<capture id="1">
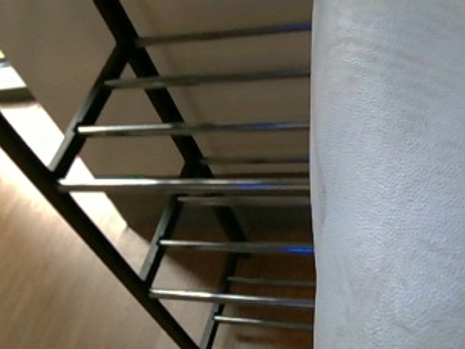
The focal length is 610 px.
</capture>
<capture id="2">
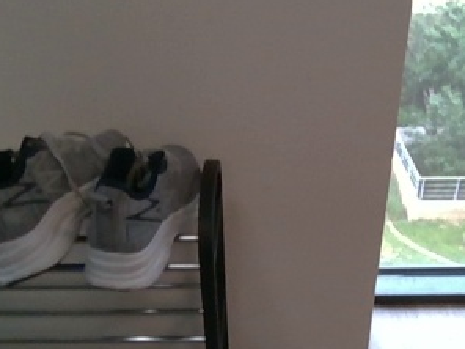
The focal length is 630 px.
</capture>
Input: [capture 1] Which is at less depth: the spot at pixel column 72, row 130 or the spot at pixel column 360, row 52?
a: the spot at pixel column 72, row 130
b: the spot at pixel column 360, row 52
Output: b
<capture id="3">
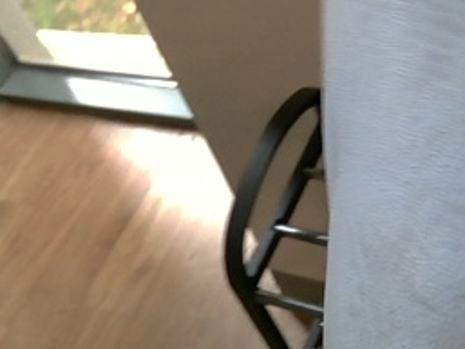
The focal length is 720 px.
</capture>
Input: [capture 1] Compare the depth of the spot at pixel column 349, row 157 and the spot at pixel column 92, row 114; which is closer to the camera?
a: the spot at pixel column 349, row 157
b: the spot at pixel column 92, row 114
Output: a
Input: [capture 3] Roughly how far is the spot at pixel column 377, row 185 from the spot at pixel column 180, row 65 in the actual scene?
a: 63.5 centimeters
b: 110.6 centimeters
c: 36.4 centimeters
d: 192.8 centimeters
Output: a
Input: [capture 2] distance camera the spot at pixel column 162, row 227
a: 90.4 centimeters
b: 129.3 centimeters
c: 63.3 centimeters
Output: c
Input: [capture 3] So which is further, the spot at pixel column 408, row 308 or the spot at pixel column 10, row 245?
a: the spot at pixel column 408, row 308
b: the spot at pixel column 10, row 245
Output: b
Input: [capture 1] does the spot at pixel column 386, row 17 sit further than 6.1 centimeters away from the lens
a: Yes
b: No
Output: a
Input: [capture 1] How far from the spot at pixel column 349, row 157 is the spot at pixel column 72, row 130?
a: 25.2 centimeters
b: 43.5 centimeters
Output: b
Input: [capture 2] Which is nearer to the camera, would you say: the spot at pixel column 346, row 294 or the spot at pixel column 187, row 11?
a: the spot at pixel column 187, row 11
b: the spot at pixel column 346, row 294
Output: a
